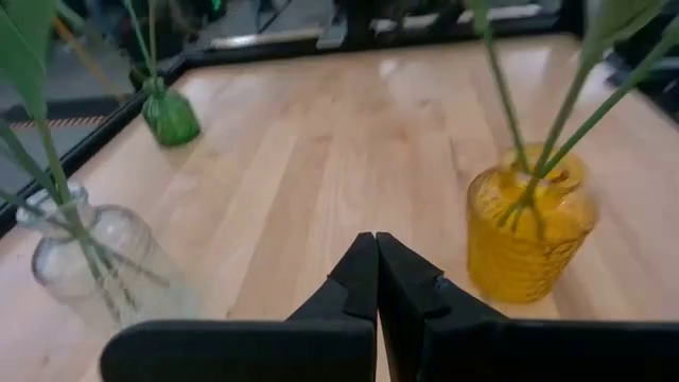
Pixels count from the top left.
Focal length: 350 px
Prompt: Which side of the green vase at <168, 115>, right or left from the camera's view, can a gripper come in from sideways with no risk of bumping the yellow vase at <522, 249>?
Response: left

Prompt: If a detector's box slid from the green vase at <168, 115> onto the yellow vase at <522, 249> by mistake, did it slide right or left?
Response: right

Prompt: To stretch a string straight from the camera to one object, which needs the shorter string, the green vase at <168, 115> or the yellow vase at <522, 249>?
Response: the yellow vase

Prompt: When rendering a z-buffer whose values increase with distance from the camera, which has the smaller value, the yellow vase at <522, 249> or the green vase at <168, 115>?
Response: the yellow vase

